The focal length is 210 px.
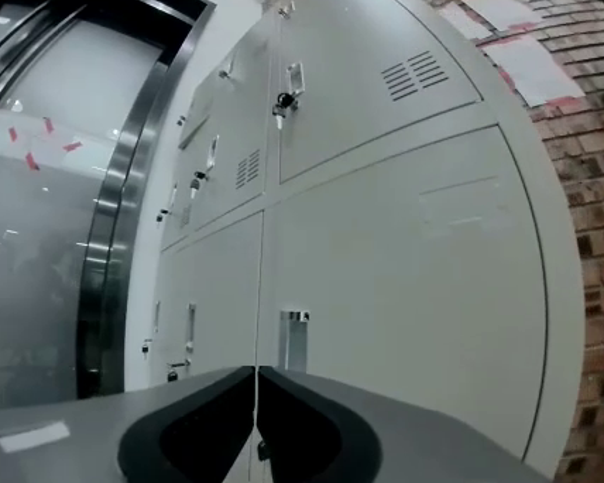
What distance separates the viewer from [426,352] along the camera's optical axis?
0.497 ft

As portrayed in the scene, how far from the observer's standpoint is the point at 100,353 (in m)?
0.463

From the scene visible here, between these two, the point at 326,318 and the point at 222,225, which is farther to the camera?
the point at 222,225

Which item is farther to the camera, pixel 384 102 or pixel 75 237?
pixel 75 237

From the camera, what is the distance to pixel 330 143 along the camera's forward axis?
273 millimetres

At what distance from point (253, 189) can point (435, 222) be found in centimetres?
27.9

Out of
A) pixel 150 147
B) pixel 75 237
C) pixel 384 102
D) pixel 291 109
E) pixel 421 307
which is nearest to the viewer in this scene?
pixel 421 307

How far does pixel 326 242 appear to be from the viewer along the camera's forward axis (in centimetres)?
24.1

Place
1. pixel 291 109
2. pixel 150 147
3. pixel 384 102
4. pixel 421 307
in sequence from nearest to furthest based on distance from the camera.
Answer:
pixel 421 307 < pixel 384 102 < pixel 291 109 < pixel 150 147

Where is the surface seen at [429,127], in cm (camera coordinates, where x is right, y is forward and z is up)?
(13.0, 19.6, 11.5)

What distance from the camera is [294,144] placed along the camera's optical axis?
0.320m

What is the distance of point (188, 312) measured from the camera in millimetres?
411

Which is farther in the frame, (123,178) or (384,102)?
(123,178)

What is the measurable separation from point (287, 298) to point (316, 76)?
0.363 m

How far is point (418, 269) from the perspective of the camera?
175 mm

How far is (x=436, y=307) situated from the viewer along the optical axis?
0.158 metres

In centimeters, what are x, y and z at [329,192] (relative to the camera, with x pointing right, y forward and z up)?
(3.3, 25.6, 5.8)

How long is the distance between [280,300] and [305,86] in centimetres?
35.6

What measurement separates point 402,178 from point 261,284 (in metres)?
0.214

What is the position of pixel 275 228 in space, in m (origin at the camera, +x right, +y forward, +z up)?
(-0.036, 0.299, 0.019)

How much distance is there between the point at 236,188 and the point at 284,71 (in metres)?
0.282

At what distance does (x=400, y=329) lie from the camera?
170 millimetres

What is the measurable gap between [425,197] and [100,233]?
93.3cm
